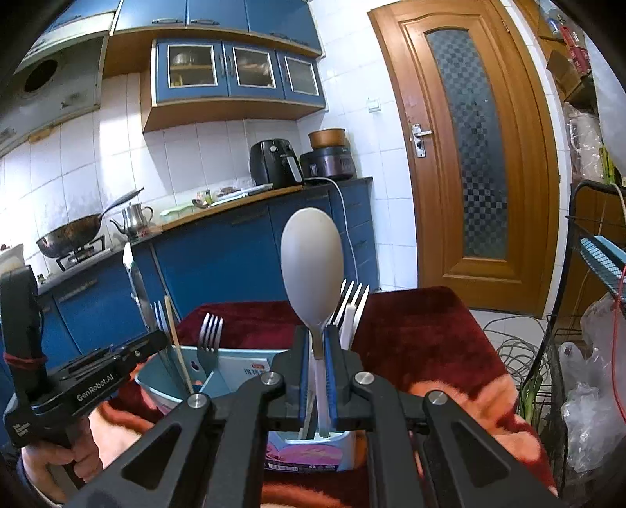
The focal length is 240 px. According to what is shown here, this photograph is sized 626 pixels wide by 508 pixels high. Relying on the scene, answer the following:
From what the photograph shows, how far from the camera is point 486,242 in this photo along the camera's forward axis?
39.47 inches

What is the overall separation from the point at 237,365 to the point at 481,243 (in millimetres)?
1275

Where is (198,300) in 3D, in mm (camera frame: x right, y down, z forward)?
(-384, 96, 731)

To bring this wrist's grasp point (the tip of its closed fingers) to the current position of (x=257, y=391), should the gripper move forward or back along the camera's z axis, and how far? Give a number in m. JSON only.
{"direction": "back", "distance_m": 0.056}

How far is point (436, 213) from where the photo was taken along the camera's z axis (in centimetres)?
111.1

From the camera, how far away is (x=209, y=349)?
0.638 ft

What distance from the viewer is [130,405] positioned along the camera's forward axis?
239mm

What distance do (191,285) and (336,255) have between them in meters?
0.73

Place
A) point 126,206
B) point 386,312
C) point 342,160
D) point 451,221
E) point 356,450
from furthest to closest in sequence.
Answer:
point 342,160
point 451,221
point 126,206
point 386,312
point 356,450

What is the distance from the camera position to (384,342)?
0.31 metres

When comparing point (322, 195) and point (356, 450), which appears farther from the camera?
point (322, 195)

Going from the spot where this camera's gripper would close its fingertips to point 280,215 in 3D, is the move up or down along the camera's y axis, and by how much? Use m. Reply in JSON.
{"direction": "up", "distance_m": 0.260}

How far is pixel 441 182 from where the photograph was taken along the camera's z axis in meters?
1.02

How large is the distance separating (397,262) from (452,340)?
4.175ft

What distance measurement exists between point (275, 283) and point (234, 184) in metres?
0.70

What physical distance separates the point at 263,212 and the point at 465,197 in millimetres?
967

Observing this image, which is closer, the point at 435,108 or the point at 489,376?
the point at 489,376

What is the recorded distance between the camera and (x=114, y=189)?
31.27 inches

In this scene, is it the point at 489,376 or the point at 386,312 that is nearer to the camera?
the point at 489,376

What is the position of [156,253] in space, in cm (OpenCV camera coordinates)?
(-47.4, -5.6, 61.1)

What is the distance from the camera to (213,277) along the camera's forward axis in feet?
2.51

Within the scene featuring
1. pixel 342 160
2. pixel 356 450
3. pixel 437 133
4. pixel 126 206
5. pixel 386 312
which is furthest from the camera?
pixel 342 160

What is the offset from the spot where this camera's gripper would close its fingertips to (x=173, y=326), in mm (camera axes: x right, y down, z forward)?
(-142, 19, 78)

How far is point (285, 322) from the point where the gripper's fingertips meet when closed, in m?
0.28

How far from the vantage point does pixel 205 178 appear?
3.748 feet

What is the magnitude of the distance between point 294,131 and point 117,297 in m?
1.54

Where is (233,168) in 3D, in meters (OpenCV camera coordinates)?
(-0.466, -0.599, 1.251)
